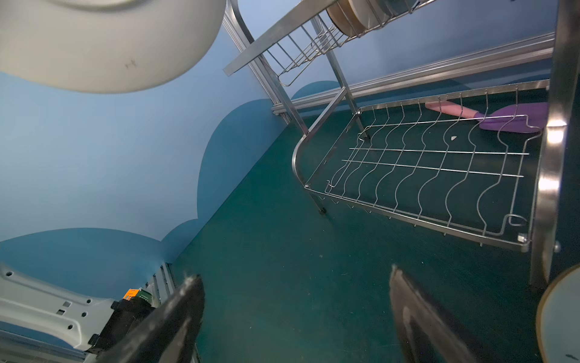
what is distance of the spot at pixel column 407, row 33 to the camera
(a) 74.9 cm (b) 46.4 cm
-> b
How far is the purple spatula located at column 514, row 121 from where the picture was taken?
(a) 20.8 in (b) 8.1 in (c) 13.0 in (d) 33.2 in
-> c
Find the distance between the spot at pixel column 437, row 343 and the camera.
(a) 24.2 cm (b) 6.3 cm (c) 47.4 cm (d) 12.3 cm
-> b
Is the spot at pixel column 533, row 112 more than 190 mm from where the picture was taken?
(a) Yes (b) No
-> a
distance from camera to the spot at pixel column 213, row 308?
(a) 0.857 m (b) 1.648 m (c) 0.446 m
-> c
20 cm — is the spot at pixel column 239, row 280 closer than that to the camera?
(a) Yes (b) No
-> b
